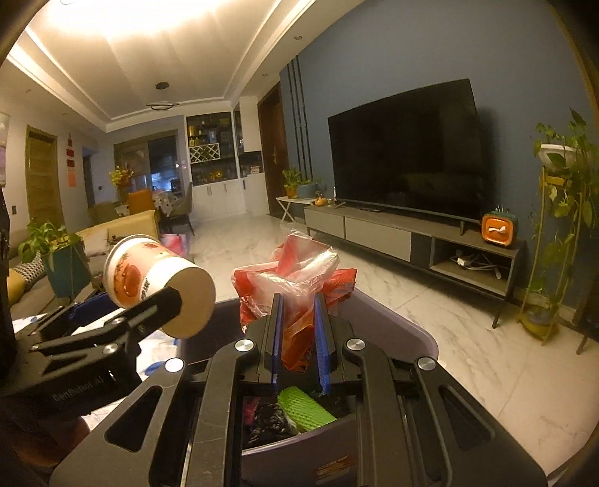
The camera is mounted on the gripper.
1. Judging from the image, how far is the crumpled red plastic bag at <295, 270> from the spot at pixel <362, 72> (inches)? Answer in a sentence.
The crumpled red plastic bag at <295, 270> and the spot at pixel <362, 72> are 86.0 in apart.
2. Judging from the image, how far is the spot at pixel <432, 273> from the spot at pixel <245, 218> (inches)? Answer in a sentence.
The spot at pixel <432, 273> and the spot at pixel <245, 218> are 147.9 in apart.
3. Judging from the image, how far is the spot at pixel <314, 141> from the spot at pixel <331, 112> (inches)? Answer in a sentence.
The spot at pixel <314, 141> and the spot at pixel <331, 112> are 20.0 in apart.
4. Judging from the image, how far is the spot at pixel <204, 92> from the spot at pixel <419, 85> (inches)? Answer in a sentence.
The spot at pixel <204, 92> and the spot at pixel <419, 85> are 155.4 in apart.
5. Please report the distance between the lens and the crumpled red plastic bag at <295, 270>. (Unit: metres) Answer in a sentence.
The crumpled red plastic bag at <295, 270> lies at roughly 0.146 m from the camera.
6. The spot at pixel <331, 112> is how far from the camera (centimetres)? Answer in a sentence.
The distance from the camera to the spot at pixel <331, 112> is 214.8 cm.
